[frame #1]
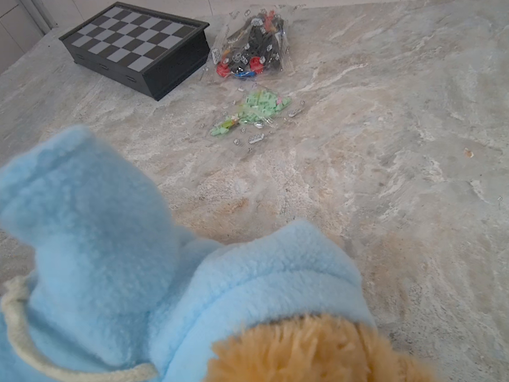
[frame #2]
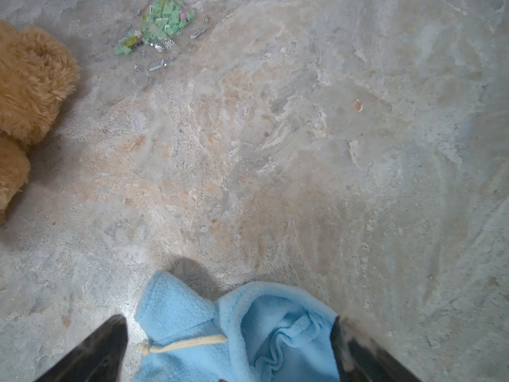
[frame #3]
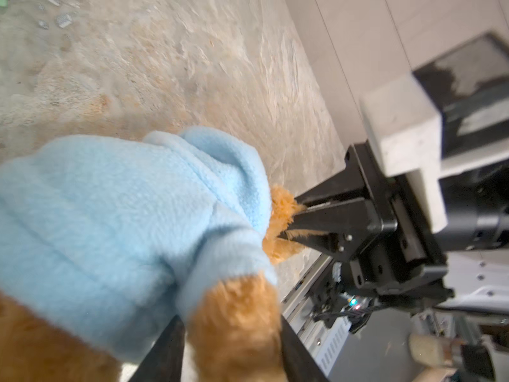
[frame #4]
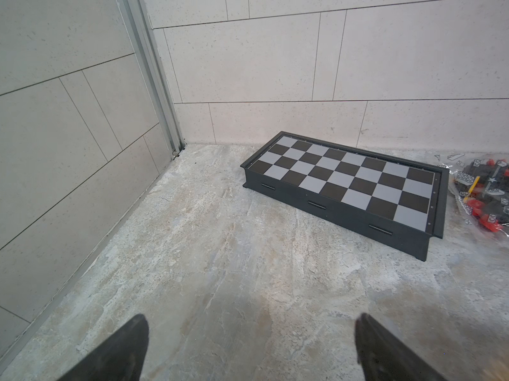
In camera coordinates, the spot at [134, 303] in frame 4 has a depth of 217 mm.
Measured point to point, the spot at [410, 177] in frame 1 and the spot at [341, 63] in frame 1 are 203 mm apart.
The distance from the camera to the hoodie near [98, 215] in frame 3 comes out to 69 mm.
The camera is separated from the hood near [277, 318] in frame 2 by 169 mm.
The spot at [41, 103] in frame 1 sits 538 mm from the camera.
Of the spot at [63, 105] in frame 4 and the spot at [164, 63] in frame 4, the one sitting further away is the spot at [164, 63] in frame 4.
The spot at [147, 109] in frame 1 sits 456 mm from the camera.
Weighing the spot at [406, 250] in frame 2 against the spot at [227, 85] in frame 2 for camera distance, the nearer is the spot at [406, 250] in frame 2.
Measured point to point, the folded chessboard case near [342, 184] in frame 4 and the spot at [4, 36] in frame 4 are 415 mm apart.
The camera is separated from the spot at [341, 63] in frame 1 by 422 mm.
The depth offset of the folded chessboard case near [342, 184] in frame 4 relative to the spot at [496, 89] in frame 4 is -76 mm.
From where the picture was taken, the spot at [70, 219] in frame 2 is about 203 mm away.
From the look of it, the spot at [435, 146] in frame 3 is 97 mm from the camera.
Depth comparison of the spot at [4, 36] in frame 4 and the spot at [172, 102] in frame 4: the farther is the spot at [172, 102] in frame 4.
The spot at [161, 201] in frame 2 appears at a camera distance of 205 mm.
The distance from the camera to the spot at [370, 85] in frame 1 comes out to 380 mm.
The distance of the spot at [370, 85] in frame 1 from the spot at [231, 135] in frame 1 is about 176 mm.
